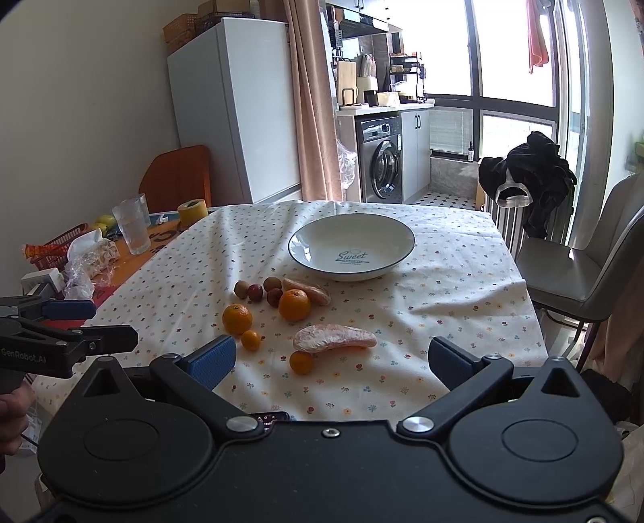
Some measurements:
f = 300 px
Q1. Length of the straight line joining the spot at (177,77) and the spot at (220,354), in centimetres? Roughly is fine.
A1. 162cm

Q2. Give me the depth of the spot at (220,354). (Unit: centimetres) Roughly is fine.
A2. 11cm

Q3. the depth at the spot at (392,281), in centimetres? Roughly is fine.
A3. 44cm

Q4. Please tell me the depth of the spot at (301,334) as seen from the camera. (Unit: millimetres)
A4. 327mm

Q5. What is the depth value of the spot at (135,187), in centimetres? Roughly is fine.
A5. 129cm

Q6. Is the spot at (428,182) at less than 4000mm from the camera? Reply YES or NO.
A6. YES

